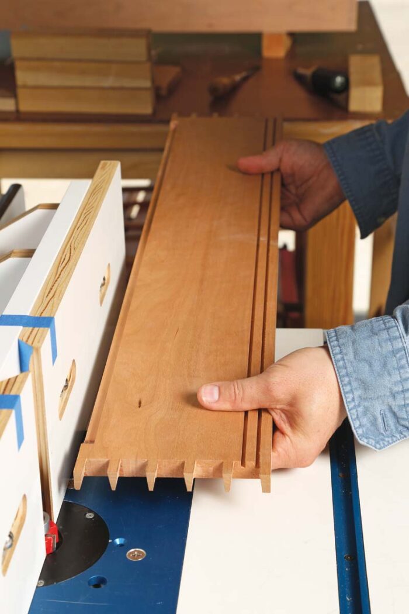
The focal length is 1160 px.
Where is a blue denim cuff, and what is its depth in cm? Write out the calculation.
Location: (366, 175)
Endpoints: (352, 131), (380, 224)
Span in the image = sqrt((380 - 352)^2 + (224 - 131)^2) = 97 px
True span: about 11.5 cm
Depth = focal length * true span / span in the image = 1160 * 11.5 / 97 = 137.5 cm
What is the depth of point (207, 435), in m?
0.933
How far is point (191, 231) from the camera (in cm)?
119.7
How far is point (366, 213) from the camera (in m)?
1.385
